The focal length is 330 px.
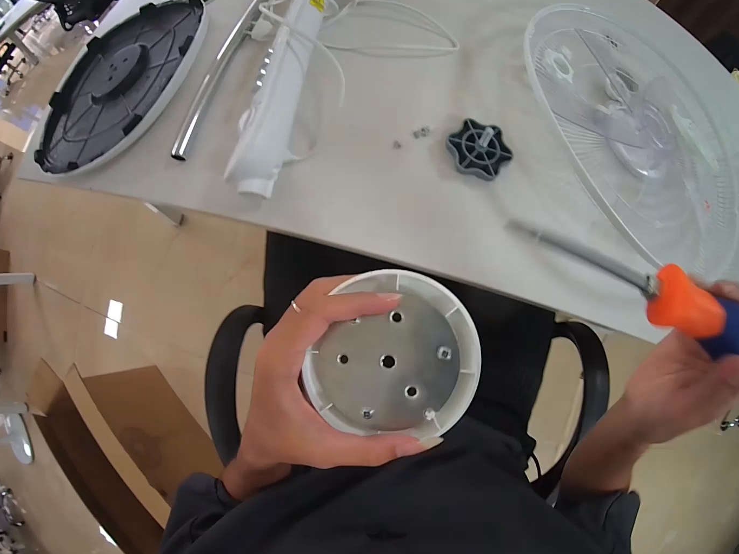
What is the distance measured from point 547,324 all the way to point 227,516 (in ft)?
1.695

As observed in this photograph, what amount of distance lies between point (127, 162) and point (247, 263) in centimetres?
79.4

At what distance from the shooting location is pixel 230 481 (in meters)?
0.279

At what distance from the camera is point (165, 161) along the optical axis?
37.7cm

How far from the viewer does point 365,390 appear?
0.613 feet

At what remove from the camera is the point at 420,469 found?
29.3 cm

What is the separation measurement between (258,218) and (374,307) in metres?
0.235

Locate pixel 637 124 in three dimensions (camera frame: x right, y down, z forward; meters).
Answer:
(0.370, -0.217, 0.309)

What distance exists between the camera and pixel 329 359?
193 millimetres

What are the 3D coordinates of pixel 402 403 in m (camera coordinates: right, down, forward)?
(0.019, 0.073, 0.182)

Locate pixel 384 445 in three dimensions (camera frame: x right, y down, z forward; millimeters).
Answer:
(9, 89, 161)

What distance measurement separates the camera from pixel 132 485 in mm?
555

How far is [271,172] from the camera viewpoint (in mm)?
324

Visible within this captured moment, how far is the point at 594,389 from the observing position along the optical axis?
16.04 inches

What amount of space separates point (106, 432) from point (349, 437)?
816 millimetres

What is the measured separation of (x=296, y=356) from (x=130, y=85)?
22.27 inches

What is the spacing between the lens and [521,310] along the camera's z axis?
0.450 metres
